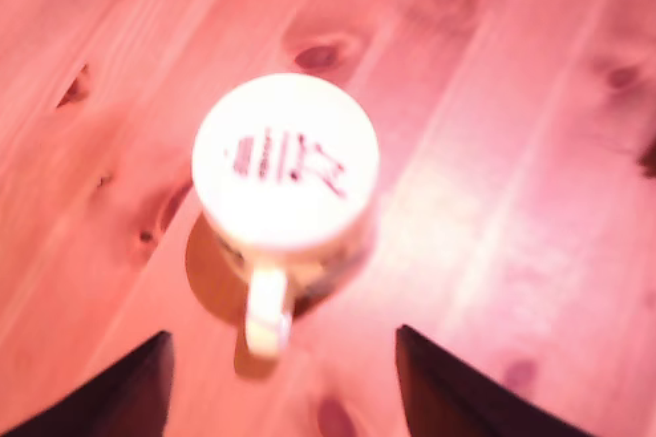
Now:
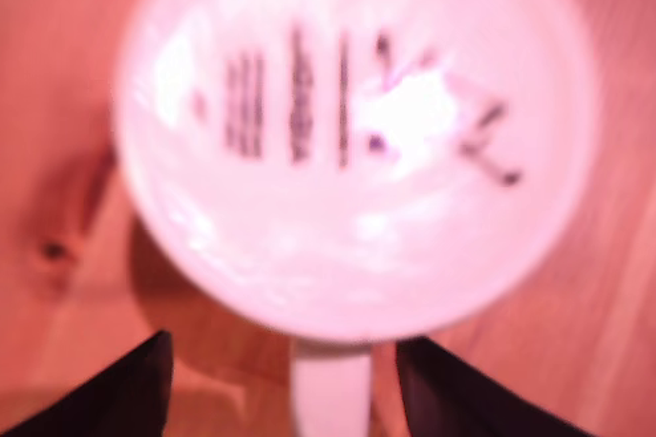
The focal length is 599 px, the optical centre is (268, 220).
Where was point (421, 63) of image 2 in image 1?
[314, 148]
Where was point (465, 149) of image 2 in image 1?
[327, 182]
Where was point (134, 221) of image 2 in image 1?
[191, 226]
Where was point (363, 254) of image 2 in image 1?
[281, 217]
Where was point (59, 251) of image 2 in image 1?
[149, 237]
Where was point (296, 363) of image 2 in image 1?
[254, 272]
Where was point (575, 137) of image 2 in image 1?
[370, 181]
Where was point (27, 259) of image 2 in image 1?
[130, 240]
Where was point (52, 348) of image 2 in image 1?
[136, 289]
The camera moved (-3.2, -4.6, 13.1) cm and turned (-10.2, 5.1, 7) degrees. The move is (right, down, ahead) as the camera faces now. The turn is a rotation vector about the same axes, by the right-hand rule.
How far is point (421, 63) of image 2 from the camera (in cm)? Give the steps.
In image 1: (314, 148)
Lens distortion: small
With the camera's turn undone = (314, 148) rotated by (10.2, -5.1, -7) degrees = (245, 35)
Parallax in x = 245 − 421 = -176 px
Pixels from centre = 245 − 268 = -23 px
Depth = (focal length × move right − pixels from centre × move ahead) / parallax = (599 × (-3.2) − (-23) × 13.1) / (-176) = (-1916.8 − (-301.3)) / (-176) = -1615.5 / (-176) = 9.2 cm
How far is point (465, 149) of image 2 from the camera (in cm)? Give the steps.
In image 1: (327, 182)
Lens distortion: small
With the camera's turn undone = (327, 182) rotated by (10.2, -5.1, -7) degrees = (263, 69)
Parallax in x = 263 − 465 = -202 px
Pixels from centre = 263 − 268 = -5 px
Depth = (focal length × move right − pixels from centre × move ahead) / parallax = (599 × (-3.2) − (-5) × 13.1) / (-202) = (-1916.8 − (-65.5)) / (-202) = -1851.3 / (-202) = 9.2 cm
